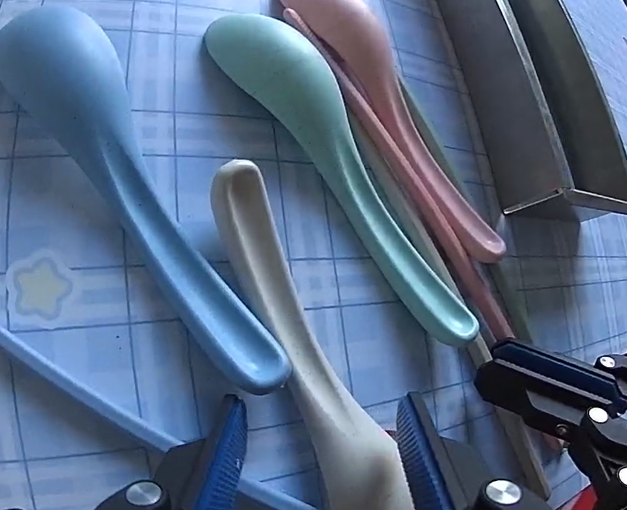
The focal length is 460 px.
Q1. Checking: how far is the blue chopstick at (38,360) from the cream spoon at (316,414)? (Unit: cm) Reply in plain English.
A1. The blue chopstick at (38,360) and the cream spoon at (316,414) are 7.9 cm apart.

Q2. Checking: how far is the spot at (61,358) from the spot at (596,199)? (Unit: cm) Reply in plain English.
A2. The spot at (61,358) and the spot at (596,199) are 21.6 cm apart.

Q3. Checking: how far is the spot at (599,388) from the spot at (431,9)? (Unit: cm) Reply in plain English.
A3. The spot at (599,388) and the spot at (431,9) are 20.8 cm apart.

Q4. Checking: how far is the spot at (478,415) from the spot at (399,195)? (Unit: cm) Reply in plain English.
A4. The spot at (478,415) and the spot at (399,195) are 9.3 cm apart.

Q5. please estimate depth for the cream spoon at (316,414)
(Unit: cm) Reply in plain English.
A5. From the lens, the cream spoon at (316,414) is about 12.4 cm away.

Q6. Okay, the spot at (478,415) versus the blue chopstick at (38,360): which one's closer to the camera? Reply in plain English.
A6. Of the spot at (478,415) and the blue chopstick at (38,360), the shallower in depth is the blue chopstick at (38,360).

